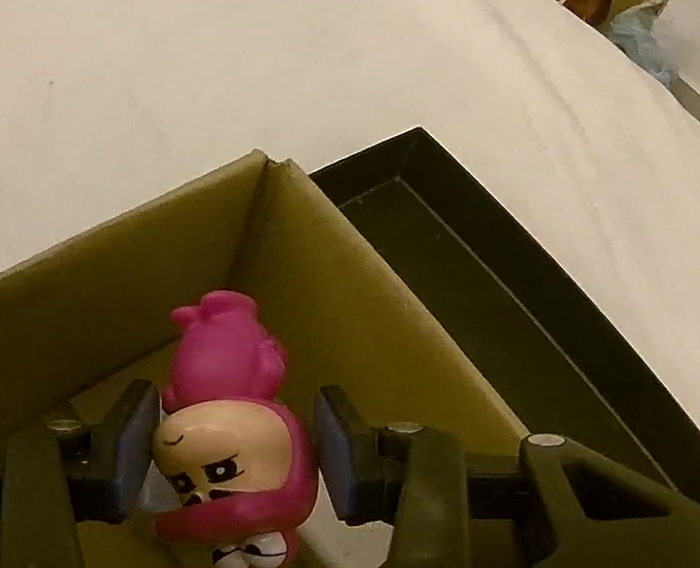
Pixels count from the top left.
Query: Range to the shallow black tray at <483, 276> in inches? Number only.
Result: 13.4
Query: Distance of the box at <43, 294> from the lens in inches? Number only.
Result: 6.7
Query: Q: distance between the spot at <598, 344> and the spot at <303, 472> in inches? Number only.
Result: 9.3
Query: Which is closest to the camera between the spot at <325, 542> and the spot at <675, 441>?
Result: spot at <325, 542>
Query: how far past the spot at <100, 491> is the spot at <31, 314>, depth-wise
(in inches) Number only.
Result: 3.3
Query: So is the spot at <332, 290> further from the camera than 4 inches, would you say? (yes/no)
Result: Yes
Query: What's the camera's distance to the spot at <303, 472> in inches? Number only.
Result: 4.9
